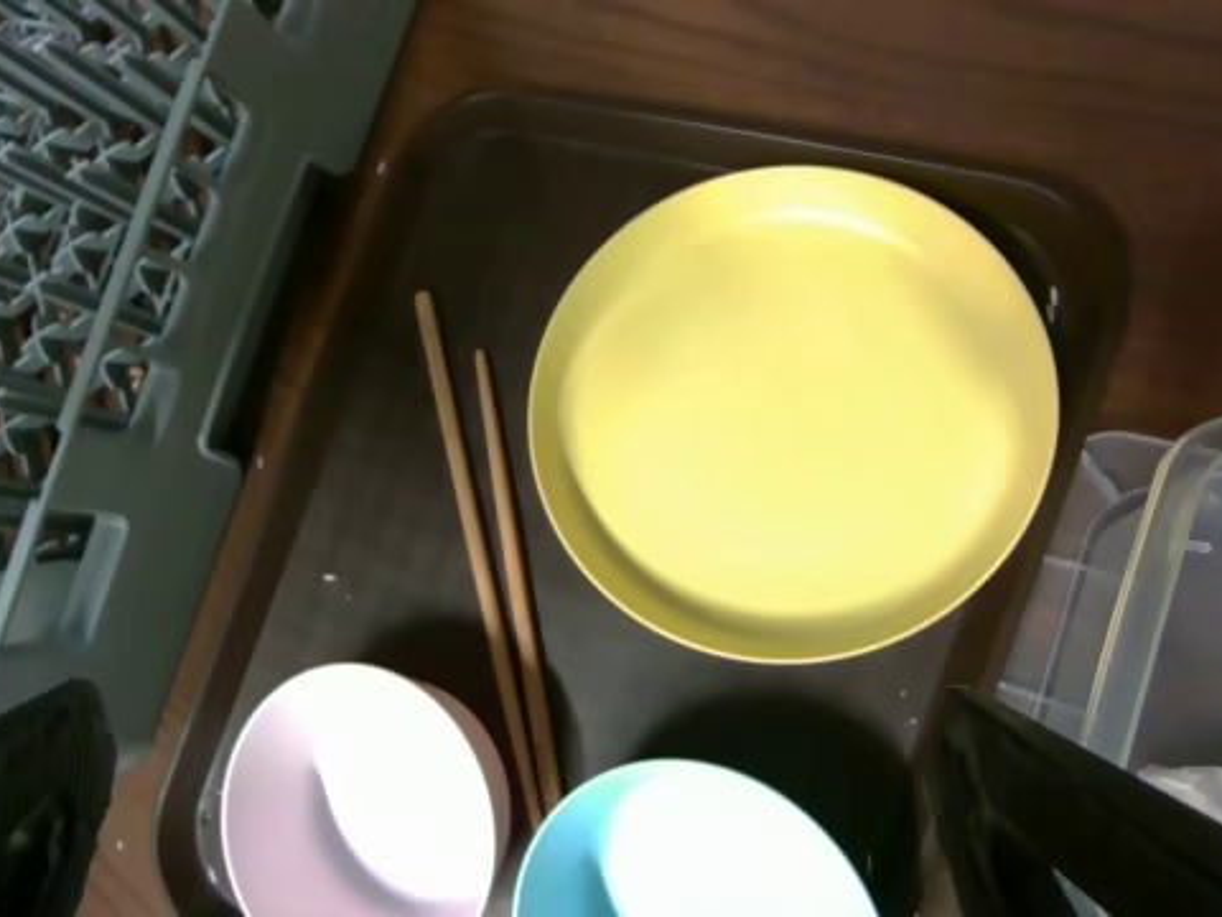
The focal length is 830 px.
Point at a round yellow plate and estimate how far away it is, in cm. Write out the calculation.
Pixel: (798, 393)
Endpoints: (530, 415), (1057, 415)
Size in pixels = 1057 - 530 = 527 px
Real size ≈ 18.5 cm
Depth = focal length * real size / size in pixels = 830 * 18.5 / 527 = 29.1 cm
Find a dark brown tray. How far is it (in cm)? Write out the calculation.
Pixel: (530, 174)
Endpoints: (297, 430), (986, 679)
Size in pixels = sqrt((986 - 297)^2 + (679 - 430)^2) = 733 px
Real size ≈ 30.5 cm
Depth = focal length * real size / size in pixels = 830 * 30.5 / 733 = 34.5 cm
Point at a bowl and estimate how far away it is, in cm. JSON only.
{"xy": [367, 793], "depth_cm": 35.3}
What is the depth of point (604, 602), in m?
0.33
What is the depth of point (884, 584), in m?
0.29
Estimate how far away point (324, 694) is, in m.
0.33
